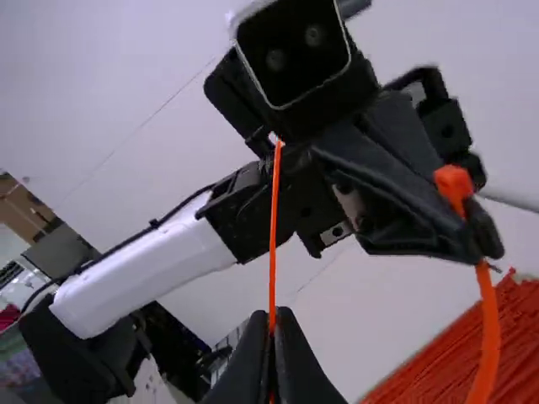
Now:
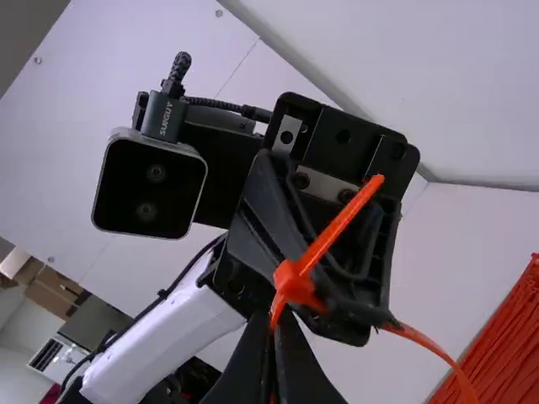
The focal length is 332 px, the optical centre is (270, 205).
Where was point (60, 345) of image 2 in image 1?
[21, 268]
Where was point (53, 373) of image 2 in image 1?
[10, 294]
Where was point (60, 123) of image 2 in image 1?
[57, 34]
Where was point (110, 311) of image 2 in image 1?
[79, 245]
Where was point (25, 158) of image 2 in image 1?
[12, 64]
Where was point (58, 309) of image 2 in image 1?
[25, 232]
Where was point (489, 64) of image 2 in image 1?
[524, 71]
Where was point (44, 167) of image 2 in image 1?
[32, 79]
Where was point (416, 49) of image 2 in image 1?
[452, 39]
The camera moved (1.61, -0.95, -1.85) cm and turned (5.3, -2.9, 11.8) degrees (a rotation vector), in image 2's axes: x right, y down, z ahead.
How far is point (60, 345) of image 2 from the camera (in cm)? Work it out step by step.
In image 1: (21, 268)
Lens distortion: small
With the camera's turn undone = (21, 268) rotated by (-5.3, 2.9, -11.8) degrees = (60, 346)
Shift in y = 346 − 345 = 1 px, too small to triangulate
Depth by eye ≈ 488.6 cm
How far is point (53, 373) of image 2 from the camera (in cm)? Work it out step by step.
In image 1: (10, 294)
Lens distortion: small
With the camera's turn undone = (10, 294) rotated by (-5.3, 2.9, -11.8) degrees = (54, 374)
Shift in x = 54 − 53 = 1 px, too small to triangulate
Depth by eye ≈ 488.5 cm
